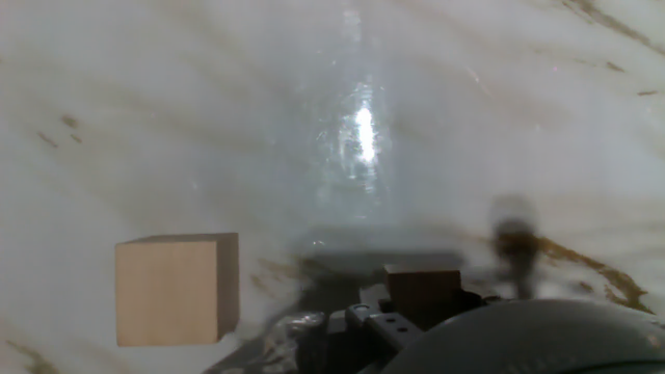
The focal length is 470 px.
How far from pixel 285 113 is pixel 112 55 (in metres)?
0.106

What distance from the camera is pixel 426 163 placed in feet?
0.911

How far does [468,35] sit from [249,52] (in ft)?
0.424

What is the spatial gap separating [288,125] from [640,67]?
0.695 feet

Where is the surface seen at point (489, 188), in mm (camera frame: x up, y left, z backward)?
(1, -89, -278)

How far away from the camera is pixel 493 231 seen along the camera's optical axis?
27.7cm

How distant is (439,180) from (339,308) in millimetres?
95

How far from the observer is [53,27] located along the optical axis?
0.276 meters

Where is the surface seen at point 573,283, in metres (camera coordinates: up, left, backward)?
(-0.054, -0.137, -0.277)

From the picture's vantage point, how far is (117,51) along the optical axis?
10.89 inches

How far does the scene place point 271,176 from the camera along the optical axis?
0.276 metres

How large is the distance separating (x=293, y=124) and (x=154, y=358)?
0.158 m

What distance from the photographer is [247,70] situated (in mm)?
277

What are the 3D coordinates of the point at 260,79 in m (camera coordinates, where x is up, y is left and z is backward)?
(0.065, 0.047, -0.277)

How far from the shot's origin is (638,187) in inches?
10.98

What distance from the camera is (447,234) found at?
10.91 inches

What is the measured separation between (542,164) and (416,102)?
83mm

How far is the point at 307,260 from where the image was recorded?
276 millimetres
